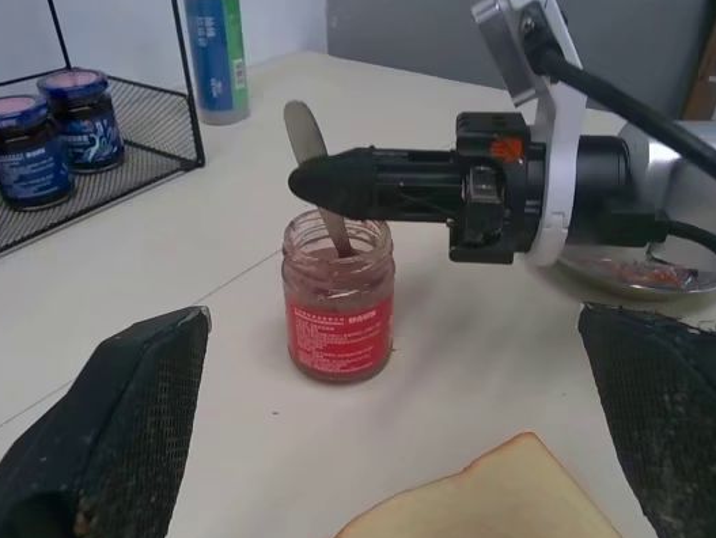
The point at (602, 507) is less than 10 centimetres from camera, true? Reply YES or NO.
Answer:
NO.
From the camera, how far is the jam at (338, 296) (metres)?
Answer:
Close to 0.245 metres.
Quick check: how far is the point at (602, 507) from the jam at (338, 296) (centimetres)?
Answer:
Around 14.5 centimetres.
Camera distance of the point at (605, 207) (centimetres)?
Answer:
Close to 21.2 centimetres.
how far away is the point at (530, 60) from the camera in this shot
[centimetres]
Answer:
Close to 18.9 centimetres.
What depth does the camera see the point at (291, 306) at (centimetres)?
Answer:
It's roughly 26.4 centimetres from the lens.
